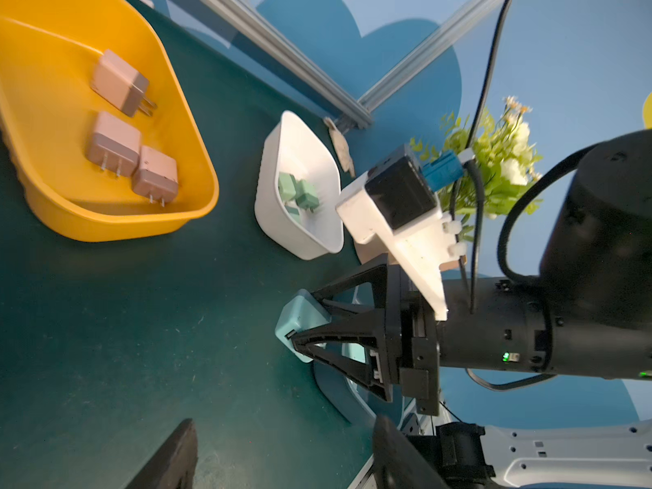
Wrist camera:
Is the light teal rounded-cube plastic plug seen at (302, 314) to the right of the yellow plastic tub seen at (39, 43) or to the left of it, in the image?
right
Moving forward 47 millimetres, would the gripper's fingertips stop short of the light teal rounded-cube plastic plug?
yes
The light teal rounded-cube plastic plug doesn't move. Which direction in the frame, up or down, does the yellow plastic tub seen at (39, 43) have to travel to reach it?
down
